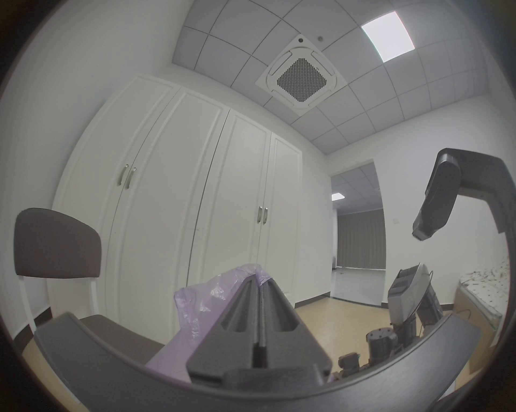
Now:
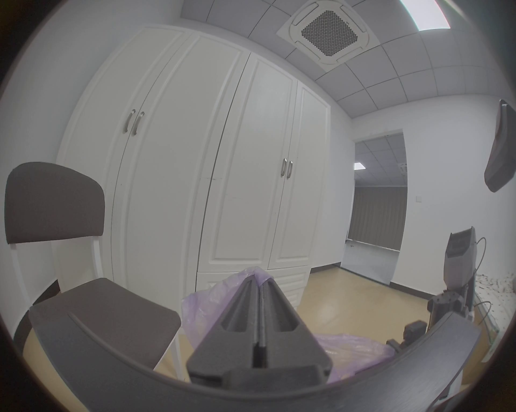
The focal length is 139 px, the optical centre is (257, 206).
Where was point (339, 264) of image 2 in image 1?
[328, 294]
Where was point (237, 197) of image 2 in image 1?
[219, 244]
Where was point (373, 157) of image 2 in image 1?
[350, 186]
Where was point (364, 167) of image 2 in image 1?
[343, 197]
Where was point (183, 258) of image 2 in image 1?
[171, 300]
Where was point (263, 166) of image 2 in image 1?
[241, 215]
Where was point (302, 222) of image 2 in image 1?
[280, 261]
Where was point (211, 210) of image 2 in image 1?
[195, 257]
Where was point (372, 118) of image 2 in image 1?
[344, 152]
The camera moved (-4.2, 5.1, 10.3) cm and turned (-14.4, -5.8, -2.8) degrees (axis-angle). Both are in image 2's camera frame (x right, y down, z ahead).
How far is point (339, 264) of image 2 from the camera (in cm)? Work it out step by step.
In image 1: (328, 294)
Lens distortion: too large to triangulate
Depth: about 223.5 cm
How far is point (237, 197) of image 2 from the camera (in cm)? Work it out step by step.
In image 1: (219, 244)
Lens distortion: small
Without the rotation = (219, 244) rotated by (14.4, 5.8, 2.8) degrees = (234, 206)
Parallax in y = 206 - 197 = 9 px, too small to triangulate
Depth: about 66.1 cm
